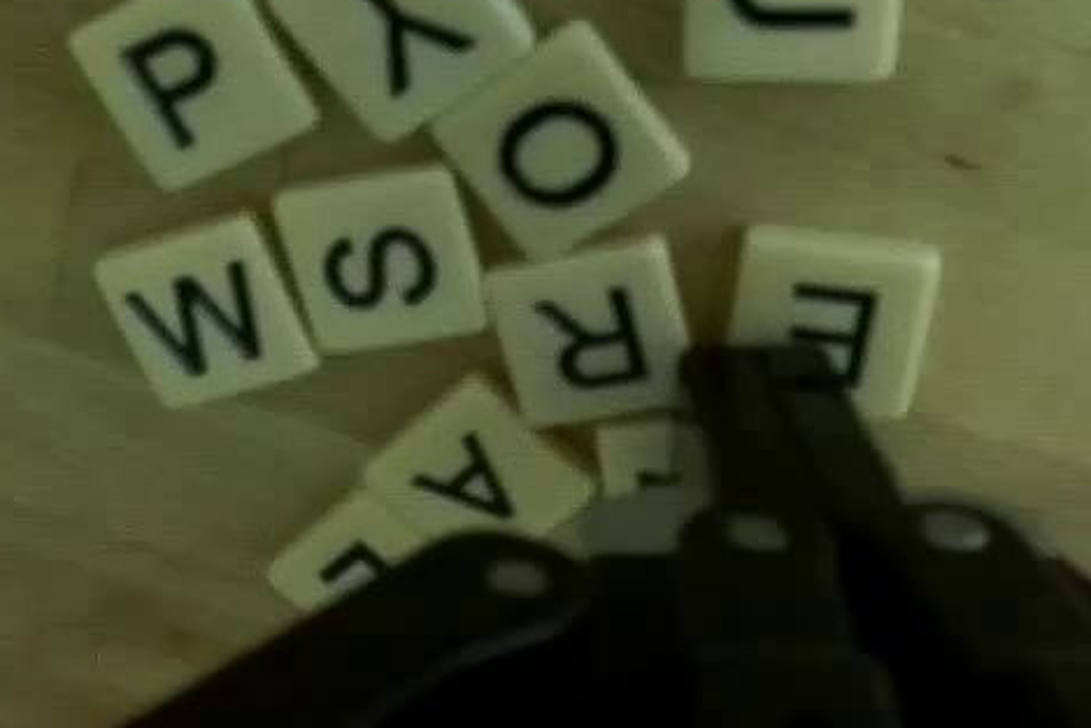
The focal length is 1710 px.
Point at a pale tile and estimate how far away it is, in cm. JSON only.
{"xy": [564, 145], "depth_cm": 16.3}
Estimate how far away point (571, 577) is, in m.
0.120
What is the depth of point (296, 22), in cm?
16.0
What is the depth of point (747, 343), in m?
0.170
